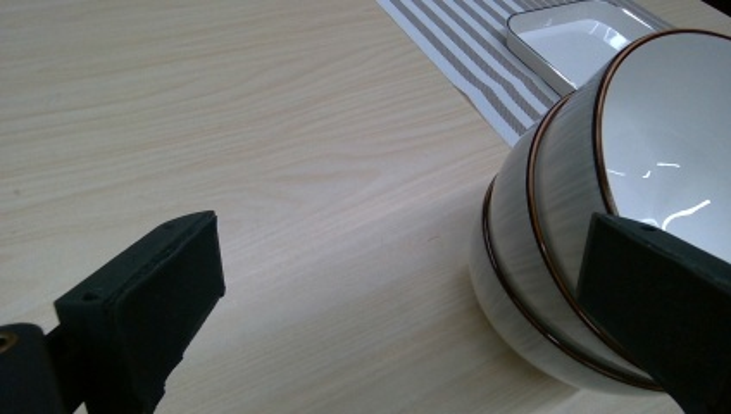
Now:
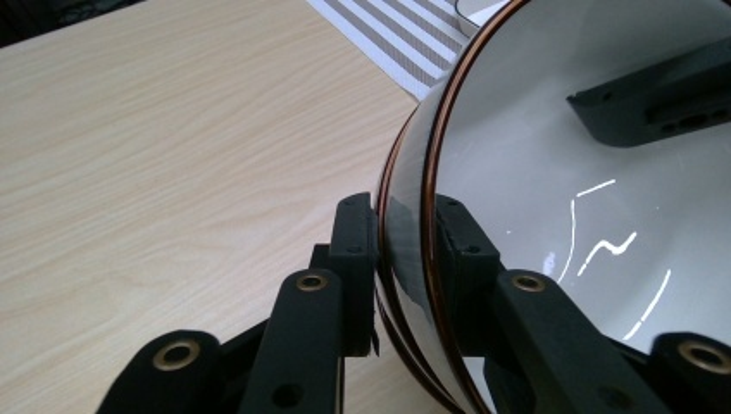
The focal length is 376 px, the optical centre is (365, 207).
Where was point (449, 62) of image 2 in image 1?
[498, 73]
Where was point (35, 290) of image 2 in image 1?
[99, 210]
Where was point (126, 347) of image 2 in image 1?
hidden
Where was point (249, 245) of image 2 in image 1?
[316, 201]
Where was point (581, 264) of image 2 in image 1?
hidden
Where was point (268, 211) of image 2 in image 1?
[333, 173]
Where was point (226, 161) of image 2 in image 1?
[291, 121]
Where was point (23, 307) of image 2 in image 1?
[87, 225]
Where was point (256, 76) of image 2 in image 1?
[316, 47]
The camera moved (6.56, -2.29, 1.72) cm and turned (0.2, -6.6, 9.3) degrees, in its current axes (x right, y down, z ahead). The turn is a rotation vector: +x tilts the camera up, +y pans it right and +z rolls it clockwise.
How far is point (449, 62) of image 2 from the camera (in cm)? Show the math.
Same point in image 1: (498, 73)
Lens distortion: small
Without the rotation = (498, 73) rotated by (-0.2, 6.6, -9.3) degrees = (524, 44)
Disparity in x = 524 - 449 = 75 px
Pixels from centre = 524 - 365 = 159 px
Depth = (focal length × move right - pixels from centre × move ahead) / disparity = (376 × 6.56 - 159 × 1.72) / 75 = (2466.56 - 273.48) / 75 = 2193.08 / 75 = 29.2 cm
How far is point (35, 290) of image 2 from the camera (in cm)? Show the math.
Same point in image 1: (99, 210)
Lens distortion: small
Without the rotation = (99, 210) rotated by (-0.2, 6.6, -9.3) degrees = (163, 248)
Disparity in x = 163 - 35 = 128 px
Pixels from centre = 163 - 365 = -202 px
Depth = (focal length × move right - pixels from centre × move ahead) / disparity = (376 × 6.56 - (-202) × 1.72) / 128 = (2466.56 - (-347.44)) / 128 = 2814 / 128 = 22.0 cm
